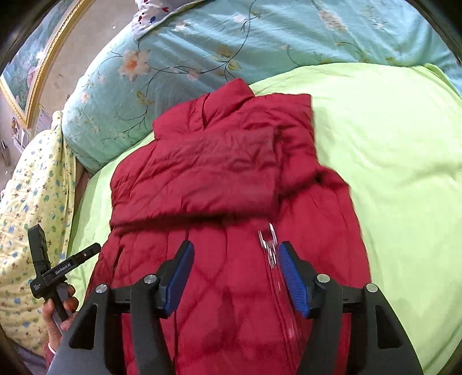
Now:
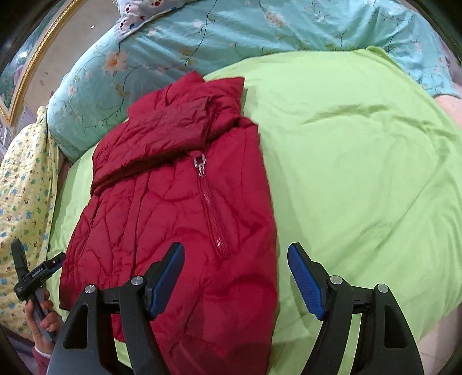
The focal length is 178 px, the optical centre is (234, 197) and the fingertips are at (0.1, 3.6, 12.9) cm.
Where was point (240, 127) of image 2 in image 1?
[326, 187]
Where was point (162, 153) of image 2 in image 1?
[207, 214]
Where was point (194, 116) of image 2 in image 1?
[255, 158]
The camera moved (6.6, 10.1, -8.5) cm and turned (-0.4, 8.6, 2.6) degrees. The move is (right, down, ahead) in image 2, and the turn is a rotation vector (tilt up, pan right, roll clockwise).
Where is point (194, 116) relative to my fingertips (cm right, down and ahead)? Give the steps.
In image 1: (255, 158)
Lens distortion: too large to triangulate
Estimated depth ≈ 30.2 cm
Right of the camera ≈ -7.4 cm
Down from the camera ≈ -15.2 cm
From the fingertips = (right, down, depth) − fingertips = (-7.4, -15.2, 30.2) − (0.1, 3.6, 12.9) = (-7.5, -18.8, 17.3) cm
Between the fingers? no
